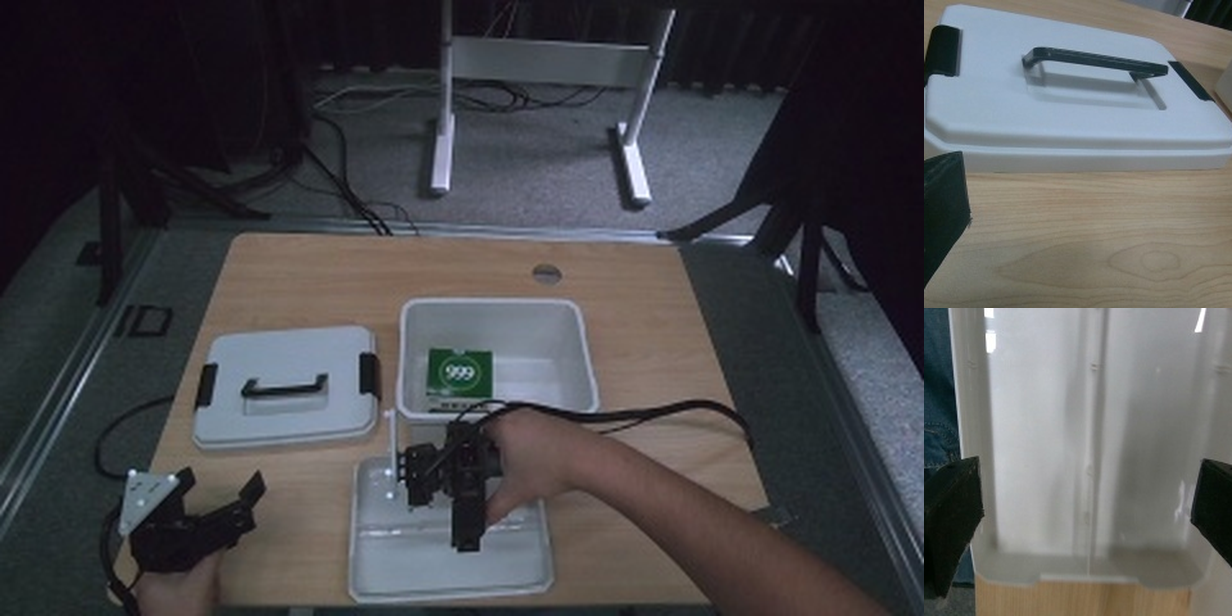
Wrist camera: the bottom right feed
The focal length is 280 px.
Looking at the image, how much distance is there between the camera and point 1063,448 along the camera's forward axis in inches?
8.06

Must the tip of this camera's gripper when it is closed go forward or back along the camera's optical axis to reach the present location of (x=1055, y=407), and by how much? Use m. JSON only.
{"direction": "forward", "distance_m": 0.083}

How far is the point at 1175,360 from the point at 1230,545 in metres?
0.14

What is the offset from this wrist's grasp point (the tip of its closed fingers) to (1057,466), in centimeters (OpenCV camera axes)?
(-1.6, -0.3, 9.6)

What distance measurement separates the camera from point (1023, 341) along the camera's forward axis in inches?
7.14

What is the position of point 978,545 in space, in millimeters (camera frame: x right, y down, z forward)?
(-82, 69, 225)

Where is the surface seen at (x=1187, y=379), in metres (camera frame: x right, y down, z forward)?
(0.074, -0.056, 0.193)

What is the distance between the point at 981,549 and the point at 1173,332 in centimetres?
21.5

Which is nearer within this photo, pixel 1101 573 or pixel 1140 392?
pixel 1140 392

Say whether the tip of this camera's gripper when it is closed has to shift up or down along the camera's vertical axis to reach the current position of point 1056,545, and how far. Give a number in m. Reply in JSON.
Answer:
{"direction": "down", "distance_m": 0.063}

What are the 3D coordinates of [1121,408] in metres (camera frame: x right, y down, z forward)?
(0.030, -0.037, 0.197)

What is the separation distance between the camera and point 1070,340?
0.18 metres

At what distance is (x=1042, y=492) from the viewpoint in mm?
215

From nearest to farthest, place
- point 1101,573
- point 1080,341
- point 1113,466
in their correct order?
1. point 1080,341
2. point 1113,466
3. point 1101,573

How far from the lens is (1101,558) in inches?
9.17

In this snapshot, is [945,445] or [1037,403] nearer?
[1037,403]

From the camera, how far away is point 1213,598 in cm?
24.2

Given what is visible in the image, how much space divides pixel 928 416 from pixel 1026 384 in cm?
9.7

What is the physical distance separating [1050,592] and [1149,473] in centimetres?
13.3

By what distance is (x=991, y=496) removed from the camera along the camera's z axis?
0.21 m

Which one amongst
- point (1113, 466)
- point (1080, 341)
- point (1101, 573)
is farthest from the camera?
point (1101, 573)

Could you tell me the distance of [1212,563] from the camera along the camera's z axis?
0.773ft

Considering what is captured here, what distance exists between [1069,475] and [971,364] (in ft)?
0.34

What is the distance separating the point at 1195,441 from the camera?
0.678ft

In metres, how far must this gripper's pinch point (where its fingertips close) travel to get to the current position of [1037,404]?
0.10

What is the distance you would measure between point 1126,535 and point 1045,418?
113 millimetres

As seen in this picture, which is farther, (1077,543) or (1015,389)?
(1077,543)
